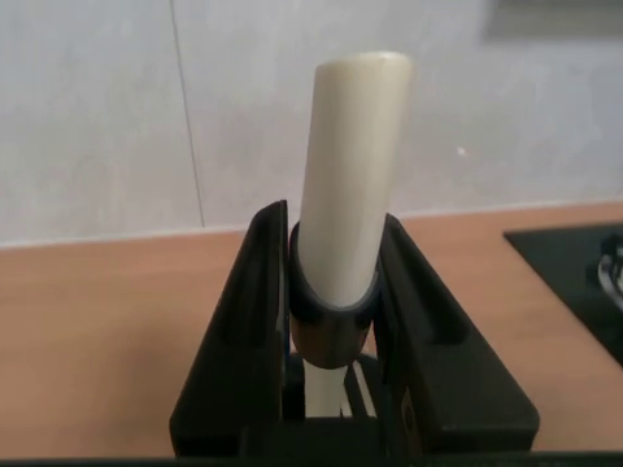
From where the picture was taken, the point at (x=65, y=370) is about 0.455m away.
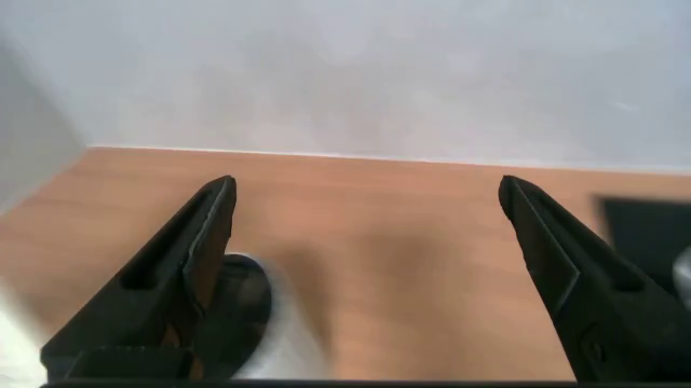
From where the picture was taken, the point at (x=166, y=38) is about 0.713m away.
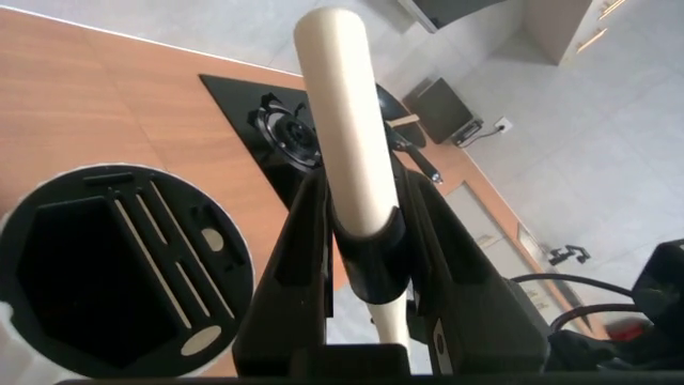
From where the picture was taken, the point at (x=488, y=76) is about 1.889m away.
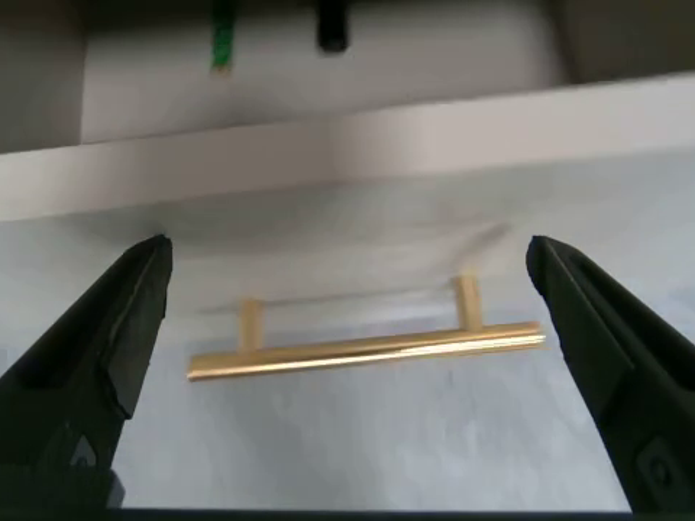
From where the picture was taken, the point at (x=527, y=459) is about 0.630m away.
